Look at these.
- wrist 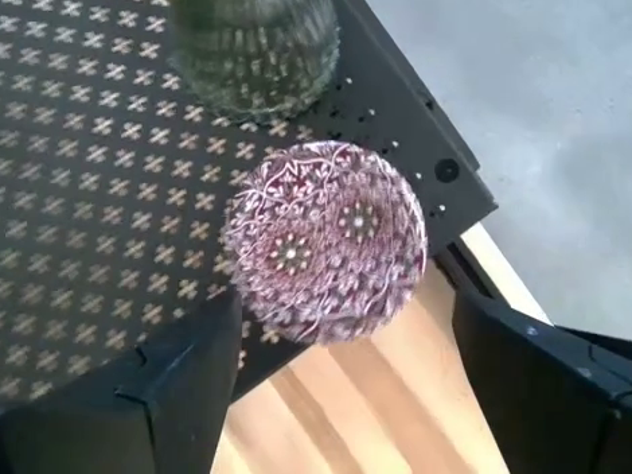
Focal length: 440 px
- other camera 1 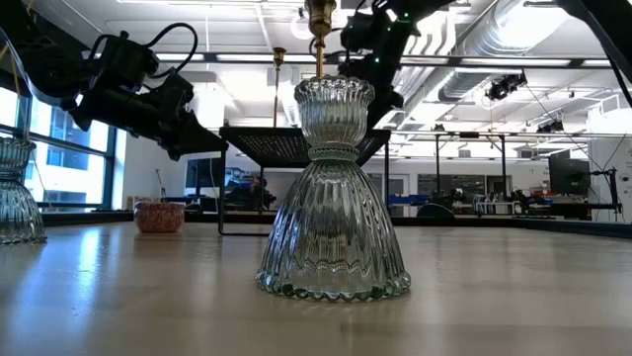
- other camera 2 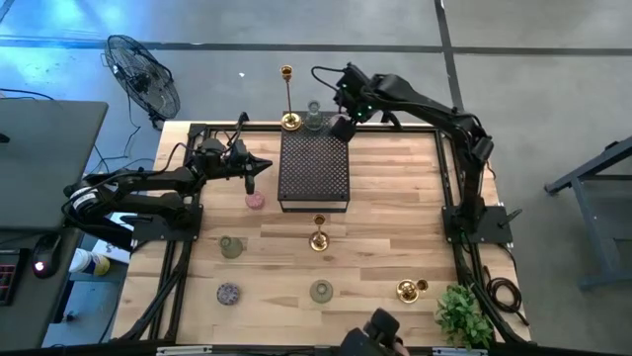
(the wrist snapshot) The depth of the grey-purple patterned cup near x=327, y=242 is 131 mm.
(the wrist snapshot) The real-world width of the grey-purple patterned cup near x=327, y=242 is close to 59 mm.
